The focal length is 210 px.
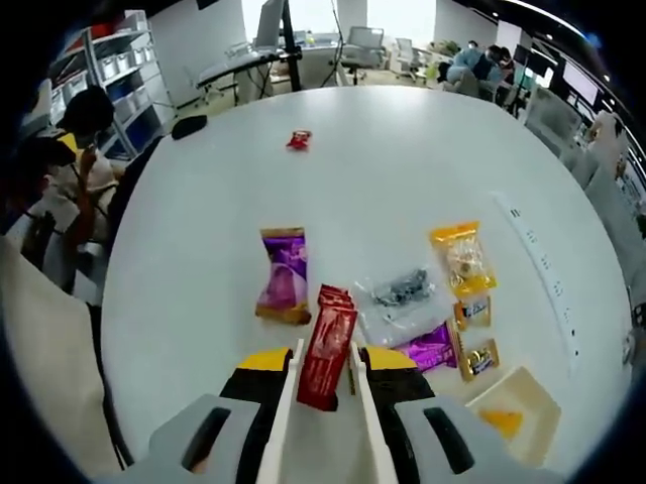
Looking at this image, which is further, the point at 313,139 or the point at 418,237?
the point at 313,139

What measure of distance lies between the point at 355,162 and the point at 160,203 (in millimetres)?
290

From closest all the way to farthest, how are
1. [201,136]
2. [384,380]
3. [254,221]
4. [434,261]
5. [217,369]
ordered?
[384,380], [217,369], [434,261], [254,221], [201,136]

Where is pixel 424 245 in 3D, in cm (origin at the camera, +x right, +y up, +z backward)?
(9.4, 0.3, -19.1)

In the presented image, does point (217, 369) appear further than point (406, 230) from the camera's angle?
No

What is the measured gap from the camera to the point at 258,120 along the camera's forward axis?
346mm

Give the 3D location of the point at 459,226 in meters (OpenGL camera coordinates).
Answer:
(0.129, 0.022, -0.178)

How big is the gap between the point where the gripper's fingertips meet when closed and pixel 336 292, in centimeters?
4.1

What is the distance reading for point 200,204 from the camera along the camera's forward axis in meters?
0.234

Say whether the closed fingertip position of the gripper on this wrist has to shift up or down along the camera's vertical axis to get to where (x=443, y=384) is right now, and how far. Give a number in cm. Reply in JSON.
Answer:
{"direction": "down", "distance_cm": 5.3}

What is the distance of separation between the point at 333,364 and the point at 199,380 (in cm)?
11.8

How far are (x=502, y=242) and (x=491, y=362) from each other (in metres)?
0.140

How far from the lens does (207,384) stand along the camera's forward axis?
0.432 ft

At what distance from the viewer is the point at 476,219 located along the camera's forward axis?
20.6cm

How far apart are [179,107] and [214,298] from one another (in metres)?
4.785

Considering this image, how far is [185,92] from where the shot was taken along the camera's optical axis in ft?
8.320

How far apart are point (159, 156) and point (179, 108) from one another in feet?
14.424

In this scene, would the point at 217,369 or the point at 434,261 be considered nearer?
the point at 217,369

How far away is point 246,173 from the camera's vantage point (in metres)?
0.256

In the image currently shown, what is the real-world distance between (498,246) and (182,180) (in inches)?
17.32

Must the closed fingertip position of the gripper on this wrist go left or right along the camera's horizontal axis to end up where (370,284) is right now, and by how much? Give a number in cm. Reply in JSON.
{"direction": "right", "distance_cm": 2.5}

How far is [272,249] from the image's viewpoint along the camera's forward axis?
0.176m

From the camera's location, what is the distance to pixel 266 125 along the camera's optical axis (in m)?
0.329

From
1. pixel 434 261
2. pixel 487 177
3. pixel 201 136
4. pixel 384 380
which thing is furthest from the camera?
pixel 201 136

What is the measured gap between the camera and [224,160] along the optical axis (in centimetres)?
27.9

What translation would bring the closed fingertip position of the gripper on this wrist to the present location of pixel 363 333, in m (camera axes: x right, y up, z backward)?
(0.016, -0.007, -0.021)

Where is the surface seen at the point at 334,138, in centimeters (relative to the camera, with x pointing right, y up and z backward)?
(1.2, 16.5, -28.9)
